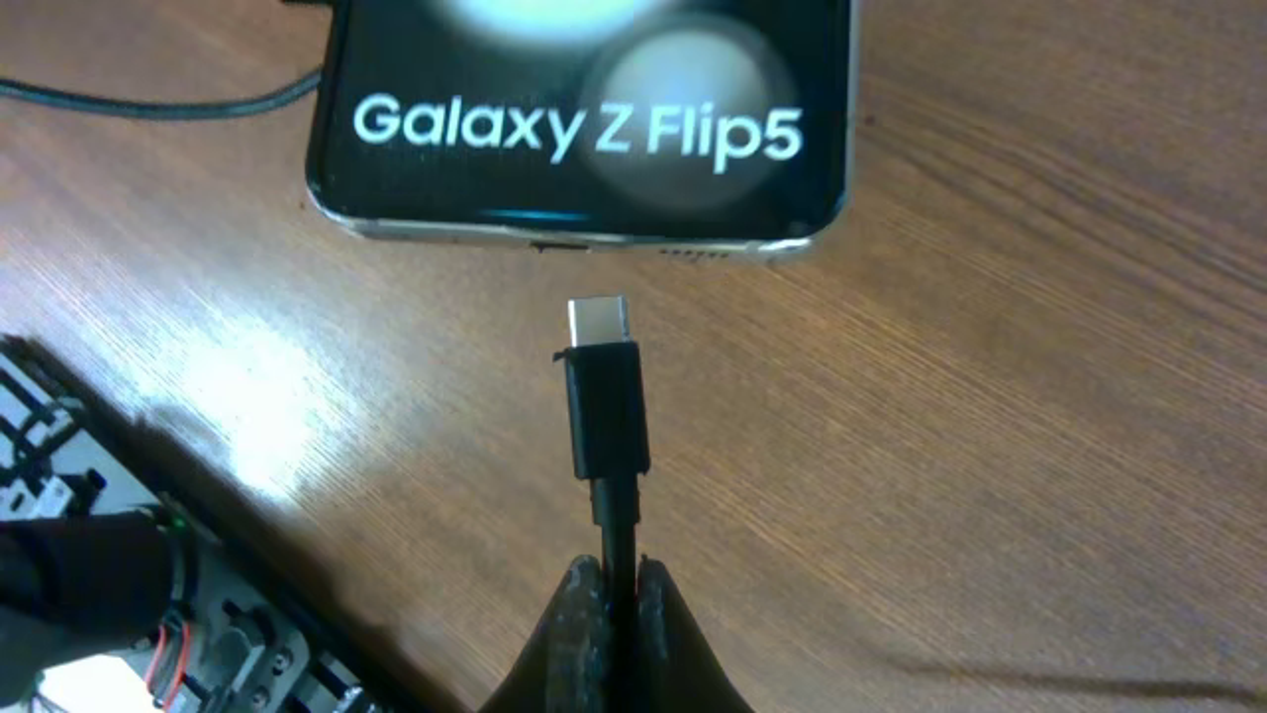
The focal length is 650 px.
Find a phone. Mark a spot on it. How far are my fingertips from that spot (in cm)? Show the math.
Where the fingertips would meet: pixel (626, 590), depth ≈ 9.5 cm
Phone: pixel (583, 125), depth ≈ 8.2 cm
Ahead = object depth - fingertip depth = 8.2 - 9.5 = -1.3 cm
Right of the fingertips ≈ -0.6 cm
Down from the fingertips ≈ -6.4 cm
Total distance = √(ahead² + right² + down²) = √((-1.3)² + (-0.6)² + (-6.4)²) = 6.6 cm
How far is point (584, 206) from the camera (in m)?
0.08
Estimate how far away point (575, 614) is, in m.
0.07
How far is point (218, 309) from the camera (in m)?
0.36
